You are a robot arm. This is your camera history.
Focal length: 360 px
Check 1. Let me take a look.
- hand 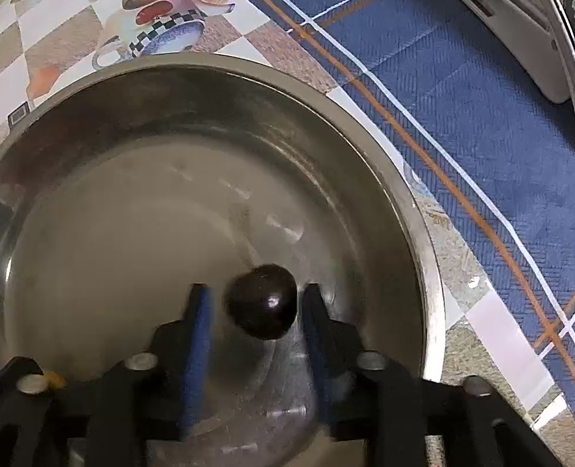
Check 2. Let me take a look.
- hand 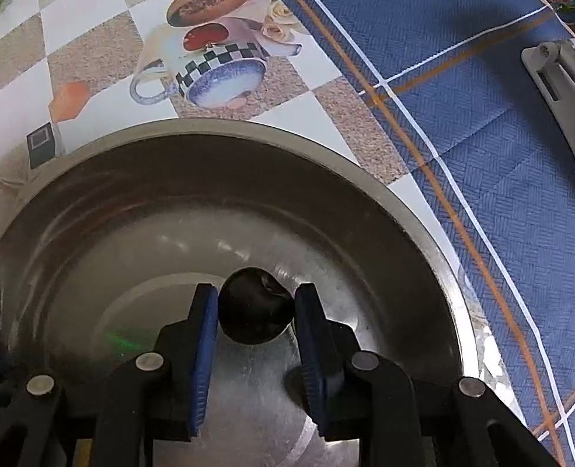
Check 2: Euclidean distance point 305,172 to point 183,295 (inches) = 3.0
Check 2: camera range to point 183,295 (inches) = 6.2
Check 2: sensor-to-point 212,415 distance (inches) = 5.8
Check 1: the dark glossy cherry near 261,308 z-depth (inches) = 4.5
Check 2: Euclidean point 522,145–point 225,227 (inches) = 6.7
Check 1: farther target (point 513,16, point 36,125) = point 513,16
